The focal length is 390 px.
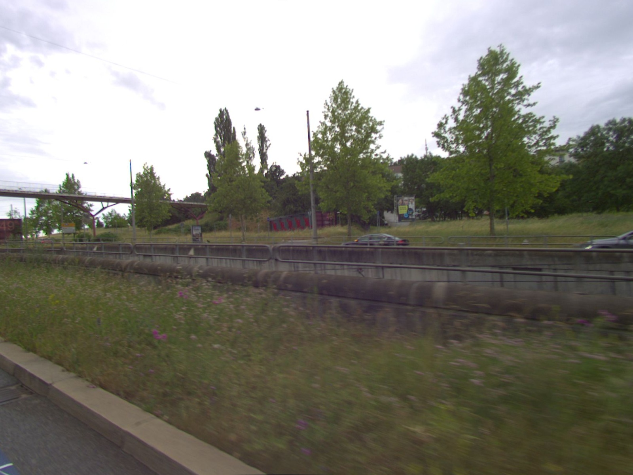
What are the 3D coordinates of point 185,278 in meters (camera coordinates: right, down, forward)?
(-2.20, 0.67, 6.45)

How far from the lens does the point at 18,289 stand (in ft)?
23.5

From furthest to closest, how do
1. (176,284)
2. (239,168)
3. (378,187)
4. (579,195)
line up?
(579,195)
(239,168)
(378,187)
(176,284)

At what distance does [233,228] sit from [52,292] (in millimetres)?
68747

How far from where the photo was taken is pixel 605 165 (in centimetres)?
5027

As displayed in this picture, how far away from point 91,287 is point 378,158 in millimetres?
30665

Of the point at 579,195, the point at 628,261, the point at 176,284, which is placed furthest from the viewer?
the point at 579,195

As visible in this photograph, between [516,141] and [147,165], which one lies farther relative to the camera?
[147,165]

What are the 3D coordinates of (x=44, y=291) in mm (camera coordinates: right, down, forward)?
(-5491, 1063, 7550)

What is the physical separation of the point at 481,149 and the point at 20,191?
58.2 metres

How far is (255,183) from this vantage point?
4237 centimetres

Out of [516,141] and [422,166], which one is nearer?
[516,141]

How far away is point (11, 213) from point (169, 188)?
21650mm

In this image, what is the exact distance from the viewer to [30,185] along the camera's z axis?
53.4m

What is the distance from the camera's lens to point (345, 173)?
34.4 metres

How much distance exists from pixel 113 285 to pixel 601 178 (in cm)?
5697

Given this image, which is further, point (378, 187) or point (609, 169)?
point (609, 169)

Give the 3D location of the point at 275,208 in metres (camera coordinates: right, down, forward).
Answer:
(-7.59, -5.16, 72.47)

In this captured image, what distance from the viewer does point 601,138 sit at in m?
50.3

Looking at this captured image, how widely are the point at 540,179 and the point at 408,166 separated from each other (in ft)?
120

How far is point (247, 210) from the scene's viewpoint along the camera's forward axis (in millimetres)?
43212

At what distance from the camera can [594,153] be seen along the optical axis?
5059 centimetres

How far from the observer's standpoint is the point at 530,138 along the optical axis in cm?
2807
